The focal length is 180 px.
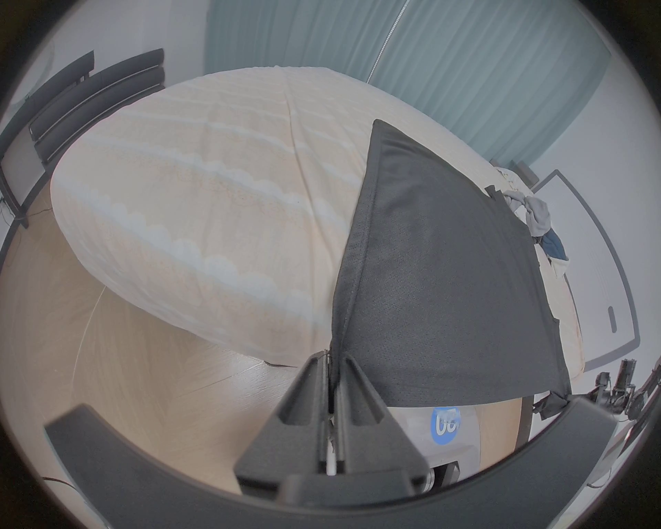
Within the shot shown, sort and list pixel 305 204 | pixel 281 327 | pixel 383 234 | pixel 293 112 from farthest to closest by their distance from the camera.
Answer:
pixel 293 112 → pixel 383 234 → pixel 305 204 → pixel 281 327

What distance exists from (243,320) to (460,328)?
20.8 cm

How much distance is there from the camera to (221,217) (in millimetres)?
114

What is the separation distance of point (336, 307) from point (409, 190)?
18.0 cm

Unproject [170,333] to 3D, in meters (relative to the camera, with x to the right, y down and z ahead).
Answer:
(-0.459, 0.202, 0.387)

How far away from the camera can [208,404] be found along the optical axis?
32.7 cm

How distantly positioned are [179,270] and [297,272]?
80 millimetres

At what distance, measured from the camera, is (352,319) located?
123 millimetres

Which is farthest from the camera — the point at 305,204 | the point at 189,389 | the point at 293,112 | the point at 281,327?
the point at 189,389

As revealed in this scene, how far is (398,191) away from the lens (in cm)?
19.7

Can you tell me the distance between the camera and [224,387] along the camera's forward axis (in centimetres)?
36.3

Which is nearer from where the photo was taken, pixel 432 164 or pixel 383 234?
pixel 383 234

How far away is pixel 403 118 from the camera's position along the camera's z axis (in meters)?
0.467

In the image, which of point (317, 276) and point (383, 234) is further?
point (383, 234)

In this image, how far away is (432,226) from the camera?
0.196 m

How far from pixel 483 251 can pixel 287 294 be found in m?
0.288

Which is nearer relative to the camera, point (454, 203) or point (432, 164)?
point (454, 203)

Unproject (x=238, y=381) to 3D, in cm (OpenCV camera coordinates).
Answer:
(-23.7, 30.5, 38.2)

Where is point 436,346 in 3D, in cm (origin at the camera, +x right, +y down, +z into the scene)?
(10.0, 7.7, 14.1)

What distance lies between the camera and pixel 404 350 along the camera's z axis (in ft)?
0.427

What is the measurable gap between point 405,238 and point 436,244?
48 mm

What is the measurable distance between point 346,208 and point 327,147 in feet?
0.357

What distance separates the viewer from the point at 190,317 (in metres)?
0.126
